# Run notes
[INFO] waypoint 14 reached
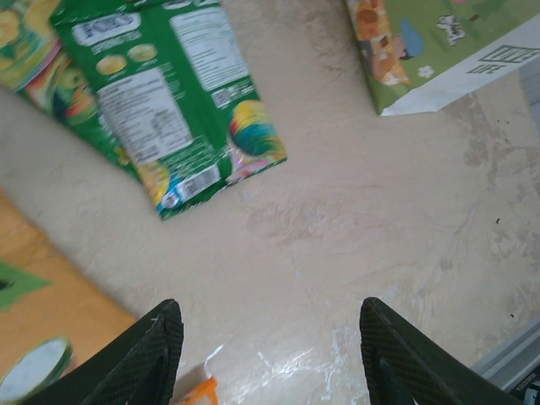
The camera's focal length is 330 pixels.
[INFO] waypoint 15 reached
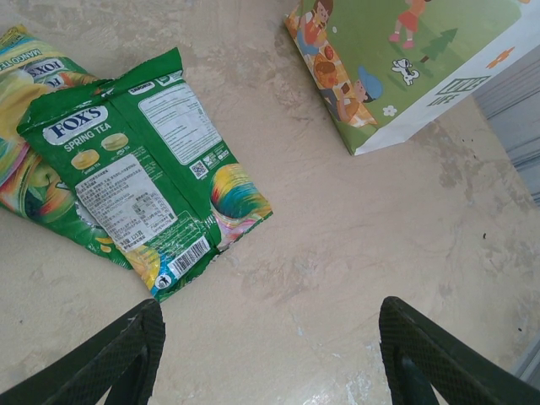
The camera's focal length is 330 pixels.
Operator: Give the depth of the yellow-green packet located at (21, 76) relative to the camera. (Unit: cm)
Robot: 23.5 cm
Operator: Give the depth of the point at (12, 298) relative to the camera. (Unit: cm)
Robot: 21.6 cm
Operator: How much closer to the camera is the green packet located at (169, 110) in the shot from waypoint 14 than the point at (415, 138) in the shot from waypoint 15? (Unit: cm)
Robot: 22.7 cm
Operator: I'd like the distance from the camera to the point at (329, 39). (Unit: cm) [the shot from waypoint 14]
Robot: 37.8 cm
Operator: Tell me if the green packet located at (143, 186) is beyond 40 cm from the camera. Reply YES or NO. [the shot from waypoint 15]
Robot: NO
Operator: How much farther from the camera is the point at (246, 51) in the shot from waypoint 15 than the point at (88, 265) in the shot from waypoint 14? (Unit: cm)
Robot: 14.6 cm
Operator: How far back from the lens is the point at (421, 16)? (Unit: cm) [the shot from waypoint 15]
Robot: 26.2 cm
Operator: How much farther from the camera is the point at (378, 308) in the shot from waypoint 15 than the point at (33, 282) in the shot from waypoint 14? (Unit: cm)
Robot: 14.4 cm
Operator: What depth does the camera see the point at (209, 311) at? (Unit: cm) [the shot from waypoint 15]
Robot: 26.9 cm
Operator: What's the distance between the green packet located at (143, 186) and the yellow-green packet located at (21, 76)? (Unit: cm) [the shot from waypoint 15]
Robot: 11.7 cm
